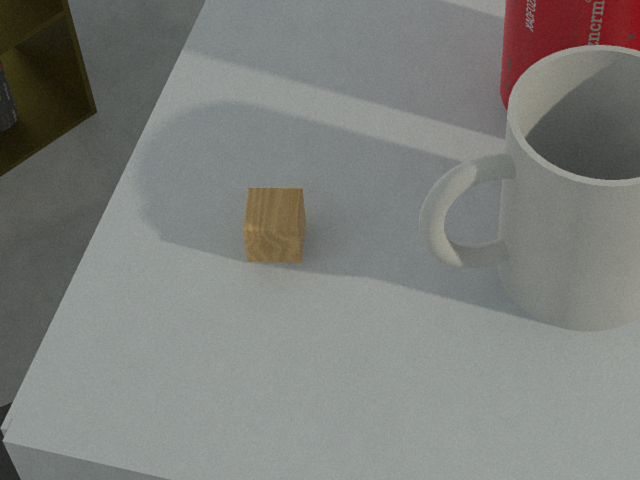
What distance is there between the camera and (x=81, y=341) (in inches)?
22.51

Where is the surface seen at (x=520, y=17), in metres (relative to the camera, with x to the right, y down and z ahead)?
(0.086, -0.095, 0.579)

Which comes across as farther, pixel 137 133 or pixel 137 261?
pixel 137 133

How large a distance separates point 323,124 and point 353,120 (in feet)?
0.047

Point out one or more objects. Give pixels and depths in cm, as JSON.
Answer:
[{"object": "block", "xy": [274, 225], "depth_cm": 57.4}]

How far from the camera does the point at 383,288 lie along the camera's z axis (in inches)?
22.84

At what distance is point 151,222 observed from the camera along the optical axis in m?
0.610

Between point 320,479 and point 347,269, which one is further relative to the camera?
point 347,269

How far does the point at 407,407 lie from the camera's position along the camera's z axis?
21.37 inches

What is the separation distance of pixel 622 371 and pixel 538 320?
1.61 inches

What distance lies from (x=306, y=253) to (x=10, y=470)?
21.86 inches

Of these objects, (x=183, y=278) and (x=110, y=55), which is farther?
(x=110, y=55)

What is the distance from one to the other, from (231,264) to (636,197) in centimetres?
18.5

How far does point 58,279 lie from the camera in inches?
83.73

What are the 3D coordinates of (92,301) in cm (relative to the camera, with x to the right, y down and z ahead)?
(-9.8, 2.7, 58.4)

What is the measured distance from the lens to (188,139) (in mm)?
640

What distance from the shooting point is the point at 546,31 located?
57.0 cm

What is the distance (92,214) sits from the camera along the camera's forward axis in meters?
2.206
